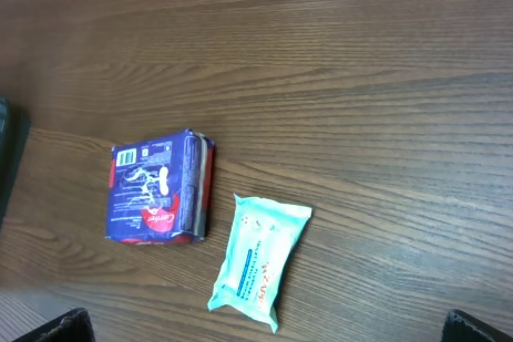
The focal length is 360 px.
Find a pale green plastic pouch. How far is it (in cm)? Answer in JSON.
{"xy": [269, 221], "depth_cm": 36.7}
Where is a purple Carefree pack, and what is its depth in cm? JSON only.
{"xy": [161, 166], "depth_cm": 40.6}
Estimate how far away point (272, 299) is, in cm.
35.2
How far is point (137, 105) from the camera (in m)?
0.52
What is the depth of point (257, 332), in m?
0.38
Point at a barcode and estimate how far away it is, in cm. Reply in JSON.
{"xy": [126, 155], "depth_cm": 43.5}
